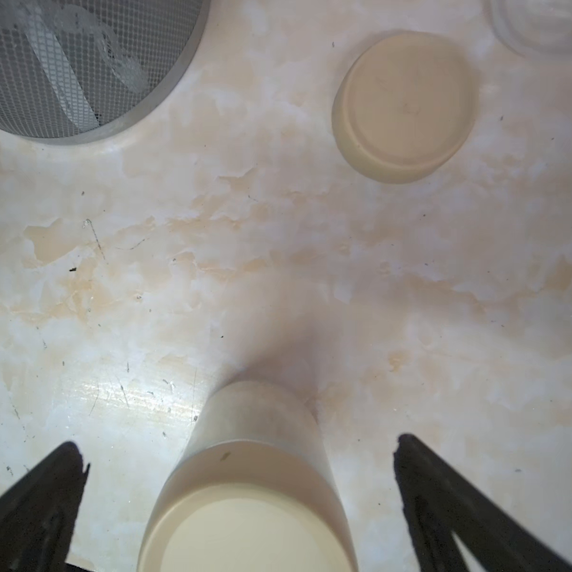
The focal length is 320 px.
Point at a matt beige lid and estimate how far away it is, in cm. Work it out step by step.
Position in the image: (404, 108)
Endpoints: (346, 75), (465, 139)
Size in the image = sqrt((465 - 346)^2 + (139 - 75)^2) = 135 px
Actual size: about 8.5 cm
Depth = focal length * actual size / size in the image = 320 * 8.5 / 135 = 20.1 cm
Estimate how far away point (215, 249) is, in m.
0.23
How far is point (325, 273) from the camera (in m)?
0.22
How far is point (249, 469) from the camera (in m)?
0.12
